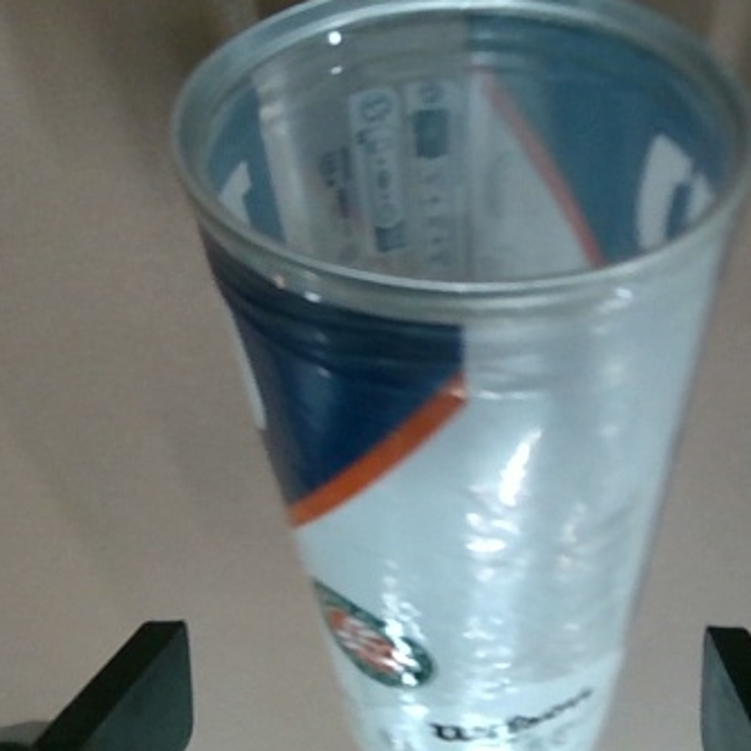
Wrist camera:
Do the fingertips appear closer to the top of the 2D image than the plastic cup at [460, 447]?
no

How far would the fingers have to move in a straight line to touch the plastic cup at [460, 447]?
7.6 centimeters

